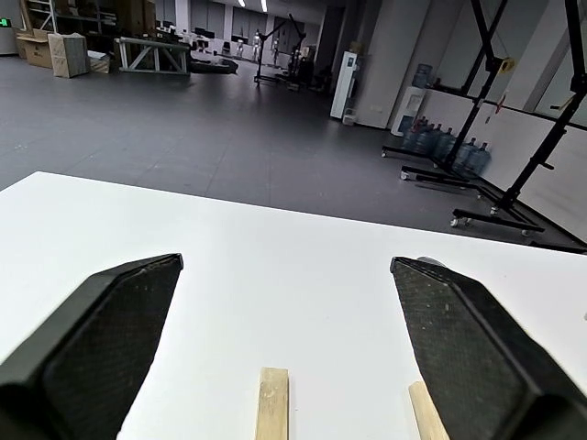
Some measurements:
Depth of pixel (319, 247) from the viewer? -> The depth of pixel (319, 247) is 0.46 m.
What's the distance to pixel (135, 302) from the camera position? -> The distance from the camera to pixel (135, 302) comes out to 0.07 m.
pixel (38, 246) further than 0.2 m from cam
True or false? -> True
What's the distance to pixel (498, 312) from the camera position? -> The image puts pixel (498, 312) at a depth of 0.06 m.
